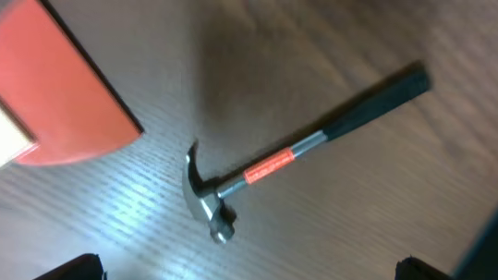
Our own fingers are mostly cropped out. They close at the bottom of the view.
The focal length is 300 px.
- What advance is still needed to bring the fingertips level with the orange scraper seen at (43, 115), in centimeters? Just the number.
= 10.2
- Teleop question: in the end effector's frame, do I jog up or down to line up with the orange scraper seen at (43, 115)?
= up
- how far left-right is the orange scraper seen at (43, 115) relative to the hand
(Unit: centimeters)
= 12.3 to the left
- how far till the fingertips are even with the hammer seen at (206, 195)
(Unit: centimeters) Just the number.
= 9.7
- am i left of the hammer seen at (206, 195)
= no
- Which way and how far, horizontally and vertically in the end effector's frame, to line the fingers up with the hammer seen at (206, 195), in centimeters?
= 2.8 to the left / 3.1 down
